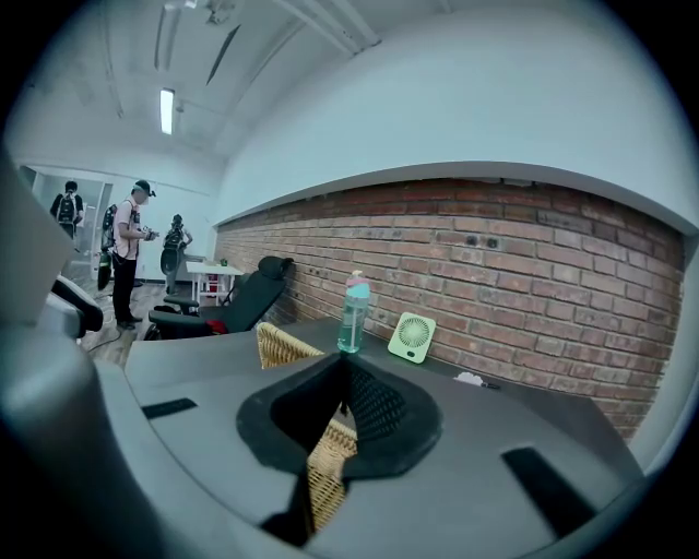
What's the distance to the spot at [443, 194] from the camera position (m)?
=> About 0.554 m.
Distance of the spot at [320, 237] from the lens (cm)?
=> About 96.2 cm.
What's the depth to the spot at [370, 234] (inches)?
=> About 29.6 in.
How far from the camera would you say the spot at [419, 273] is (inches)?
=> About 23.9 in.
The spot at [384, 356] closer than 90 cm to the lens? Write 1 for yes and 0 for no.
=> 1
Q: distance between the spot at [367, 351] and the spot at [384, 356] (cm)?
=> About 6.4 cm.
